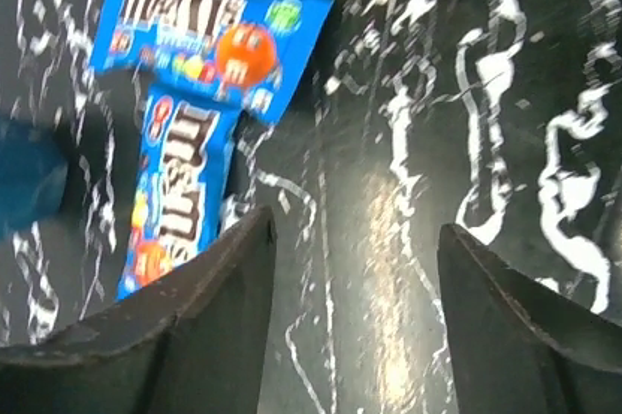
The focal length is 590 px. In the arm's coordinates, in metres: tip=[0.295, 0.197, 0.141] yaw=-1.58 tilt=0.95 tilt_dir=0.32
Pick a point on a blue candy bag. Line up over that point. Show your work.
Blue candy bag: at (229, 47)
Going straight down, the gripper lands at: (470, 205)
Gap right in the picture ≈ -0.112 m
Gap up in the picture ≈ 0.077 m
Picture right, in the arm's axes = (cos(yaw), sin(yaw)) = (cos(-1.58), sin(-1.58)) = (-0.009, -1.000)
Picture up, in the arm's axes = (-sin(yaw), cos(yaw)) = (1.000, -0.009)
Move = gap right × picture right + gap up × picture up = -0.112 × (-0.009, -1.000) + 0.077 × (1.000, -0.009) = (0.078, 0.111) m
Goal = tip + move = (0.295, 0.197) + (0.078, 0.111) = (0.373, 0.308) m
Length of the move = √(0.078² + 0.111²) = 0.136 m
Lined up before the move (within 0.02 m)? 0.136 ≥ 0.02, so no
